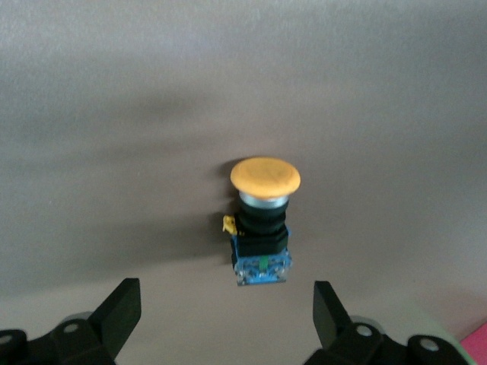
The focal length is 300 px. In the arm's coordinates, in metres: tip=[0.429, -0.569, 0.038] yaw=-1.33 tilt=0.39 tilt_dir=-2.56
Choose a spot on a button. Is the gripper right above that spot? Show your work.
Button: pixel (263, 220)
Where the gripper would land: (221, 247)
Offset right in the picture: about 0.024 m
Offset up in the picture: about 0.037 m
Picture right, in the arm's axes = (cos(yaw), sin(yaw)) = (cos(-1.33), sin(-1.33)) = (0.238, -0.971)
Picture up, in the arm's axes = (-sin(yaw), cos(yaw)) = (0.971, 0.238)
Move = offset right * picture right + offset up * picture up = 0.024 * (0.238, -0.971) + 0.037 * (0.971, 0.238) = (0.042, -0.014) m
Target = tip + move = (0.429, -0.569) + (0.042, -0.014) = (0.471, -0.583) m
Distance to move = sqrt(0.042^2 + (-0.014)^2) = 0.044 m
Lined up (within 0.02 m)? 0.044 >= 0.02, so no
